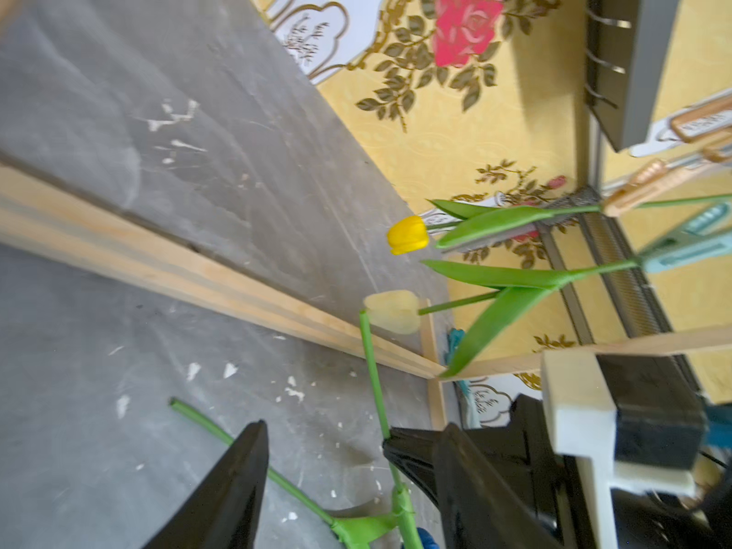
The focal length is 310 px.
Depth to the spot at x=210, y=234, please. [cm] 24.1cm
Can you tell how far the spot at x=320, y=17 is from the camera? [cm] 43.2cm
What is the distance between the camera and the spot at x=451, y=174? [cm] 72.7cm
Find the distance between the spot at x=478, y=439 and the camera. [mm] 199mm
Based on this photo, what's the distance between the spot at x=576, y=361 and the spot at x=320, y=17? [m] 0.511m
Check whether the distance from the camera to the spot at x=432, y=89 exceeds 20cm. yep
